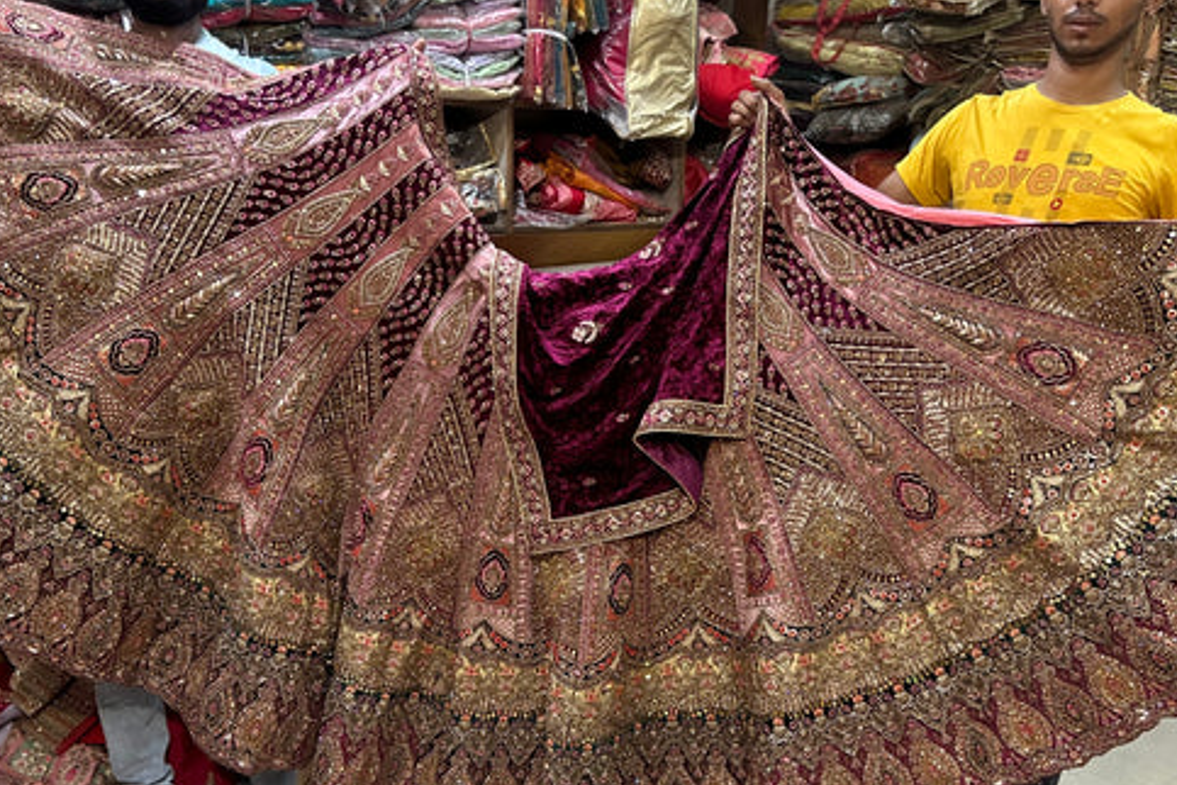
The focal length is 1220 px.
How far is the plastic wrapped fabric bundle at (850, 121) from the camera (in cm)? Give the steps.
Endpoints: (805, 130), (908, 118)
True size ~ 33.1 cm
Size in pixels = sqrt((908 - 805)**2 + (130 - 118)**2) = 104 px
Depth = focal length * true size / size in pixels = 1220 * 33.1 / 104 = 388.3 cm
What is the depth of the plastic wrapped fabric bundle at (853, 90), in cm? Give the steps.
Endpoints: (812, 96), (908, 86)
True size ~ 30.4 cm
Size in pixels = sqrt((908 - 812)**2 + (96 - 86)**2) = 97 px
Depth = focal length * true size / size in pixels = 1220 * 30.4 / 97 = 382.4 cm
